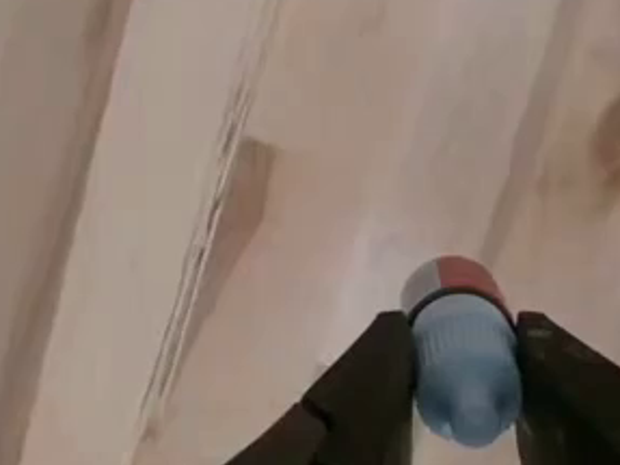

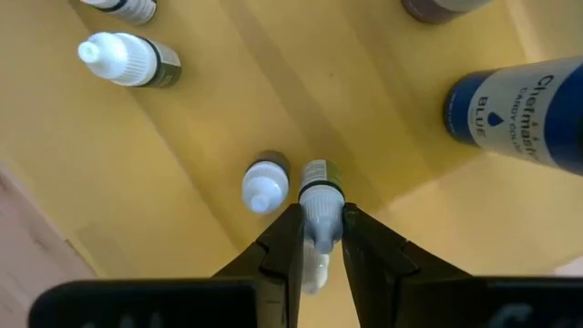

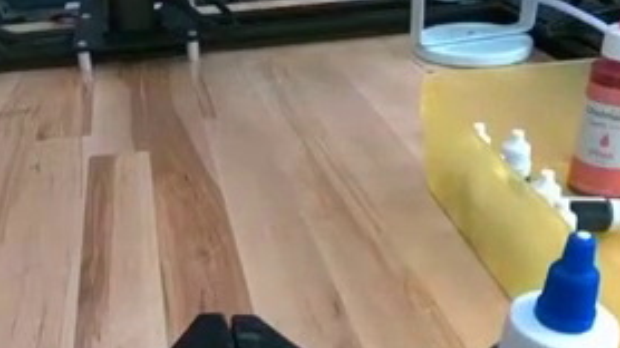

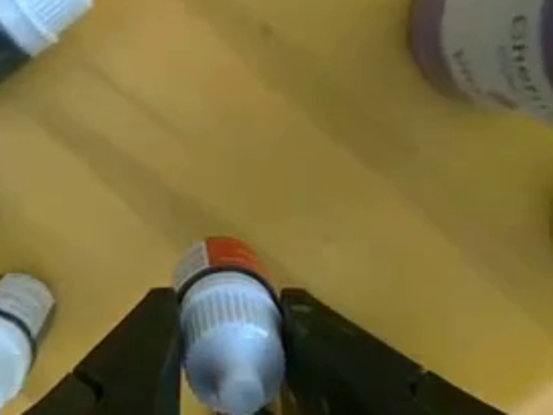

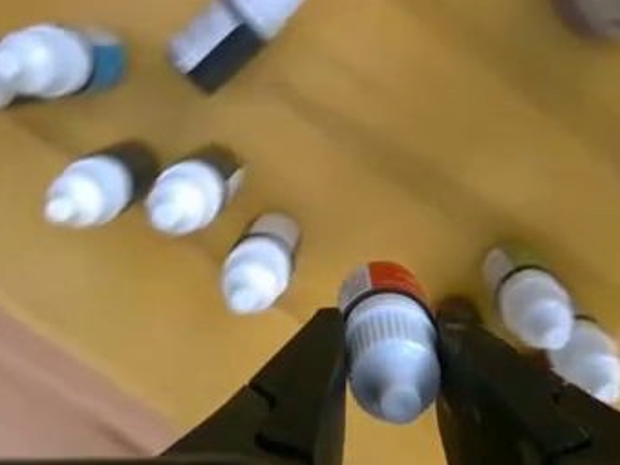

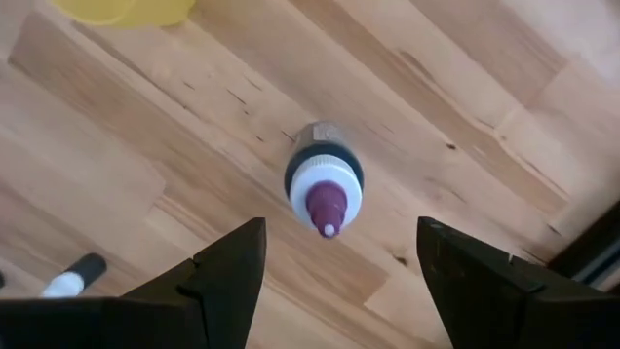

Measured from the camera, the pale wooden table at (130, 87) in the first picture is 0.241 m away.
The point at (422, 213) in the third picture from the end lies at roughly 0.165 m from the camera.
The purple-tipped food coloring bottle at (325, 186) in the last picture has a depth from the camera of 0.113 m.
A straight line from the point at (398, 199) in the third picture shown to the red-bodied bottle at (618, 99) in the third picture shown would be 0.130 m long.
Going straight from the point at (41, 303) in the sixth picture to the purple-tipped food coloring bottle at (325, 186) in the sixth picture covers 0.087 m.
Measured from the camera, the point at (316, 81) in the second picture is 0.138 m away.
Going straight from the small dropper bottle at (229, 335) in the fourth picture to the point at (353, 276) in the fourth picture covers 0.073 m.
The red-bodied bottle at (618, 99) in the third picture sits 0.436 m from the camera.
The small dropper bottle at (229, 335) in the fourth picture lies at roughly 0.098 m from the camera.
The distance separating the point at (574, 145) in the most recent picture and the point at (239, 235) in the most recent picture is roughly 0.239 m.
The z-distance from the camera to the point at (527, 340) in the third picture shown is 0.201 m.
